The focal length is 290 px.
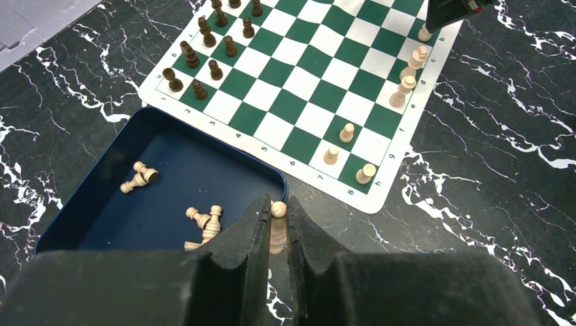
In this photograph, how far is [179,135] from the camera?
0.354m

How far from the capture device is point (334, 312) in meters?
0.032

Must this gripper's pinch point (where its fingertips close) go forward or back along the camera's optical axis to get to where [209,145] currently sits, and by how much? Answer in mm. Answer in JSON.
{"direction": "forward", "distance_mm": 191}

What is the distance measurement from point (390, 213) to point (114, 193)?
31.2 centimetres

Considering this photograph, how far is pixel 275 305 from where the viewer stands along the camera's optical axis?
0.980 ft

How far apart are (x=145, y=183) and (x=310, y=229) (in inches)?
11.27

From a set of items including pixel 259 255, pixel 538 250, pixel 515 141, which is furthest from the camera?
pixel 515 141

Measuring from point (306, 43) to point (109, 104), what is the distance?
0.269m

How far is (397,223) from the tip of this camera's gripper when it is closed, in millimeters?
217

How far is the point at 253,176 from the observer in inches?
13.25

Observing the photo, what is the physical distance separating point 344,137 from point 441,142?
11.5 cm

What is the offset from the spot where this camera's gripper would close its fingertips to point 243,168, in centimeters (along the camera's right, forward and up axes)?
(-4.3, 19.1, 1.5)

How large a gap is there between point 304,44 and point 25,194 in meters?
0.389

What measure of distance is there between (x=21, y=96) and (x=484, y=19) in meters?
0.631

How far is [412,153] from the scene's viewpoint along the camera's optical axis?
342 millimetres

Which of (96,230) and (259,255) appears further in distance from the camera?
(96,230)

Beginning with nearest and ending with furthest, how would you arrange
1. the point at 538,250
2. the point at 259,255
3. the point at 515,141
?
the point at 259,255 → the point at 538,250 → the point at 515,141

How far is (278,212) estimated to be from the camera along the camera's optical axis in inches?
5.20

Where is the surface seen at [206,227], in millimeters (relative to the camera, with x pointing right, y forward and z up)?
(-81, 312, -65)

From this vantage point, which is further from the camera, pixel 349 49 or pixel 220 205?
pixel 349 49

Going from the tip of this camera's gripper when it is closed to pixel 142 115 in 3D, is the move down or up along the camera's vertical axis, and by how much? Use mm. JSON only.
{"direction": "up", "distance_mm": 71}

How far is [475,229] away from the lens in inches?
12.37

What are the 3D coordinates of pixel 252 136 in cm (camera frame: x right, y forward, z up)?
(-3.6, 35.3, 3.6)

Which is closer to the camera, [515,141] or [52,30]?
[515,141]

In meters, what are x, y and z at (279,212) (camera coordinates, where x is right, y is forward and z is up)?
(-0.001, 0.132, -0.021)

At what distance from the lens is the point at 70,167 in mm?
351

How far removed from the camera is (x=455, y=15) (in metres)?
0.320
